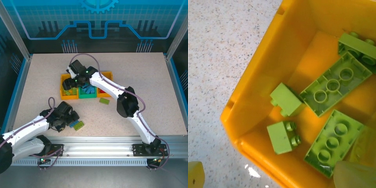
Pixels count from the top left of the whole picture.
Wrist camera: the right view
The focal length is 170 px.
To bring the tool in line with the yellow container seen at [257, 96], nudge it left.
The approach depth from the fingertips to the yellow container seen at [257, 96] is about 8.7 cm.
